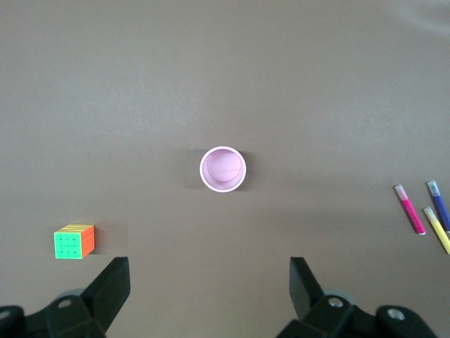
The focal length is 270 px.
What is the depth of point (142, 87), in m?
0.610
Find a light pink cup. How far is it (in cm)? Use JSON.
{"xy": [222, 165], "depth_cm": 62.4}
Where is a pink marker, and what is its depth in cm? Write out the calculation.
Position in the image: (406, 203)
Edges: (397, 185), (422, 234)
Size in pixels = sqrt((422 - 397)**2 + (234 - 185)**2) = 55 px
Actual size ~ 13.1 cm
Distance = focal length * actual size / size in pixels = 270 * 13.1 / 55 = 64.3 cm
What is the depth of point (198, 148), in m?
0.624
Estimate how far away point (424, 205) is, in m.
0.634
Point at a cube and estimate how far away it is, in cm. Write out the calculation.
Position in the image: (74, 241)
Edges: (74, 224), (74, 258)
Size in pixels = 258 - 224 = 34 px
Actual size ~ 7.7 cm
Distance = focal length * actual size / size in pixels = 270 * 7.7 / 34 = 61.1 cm
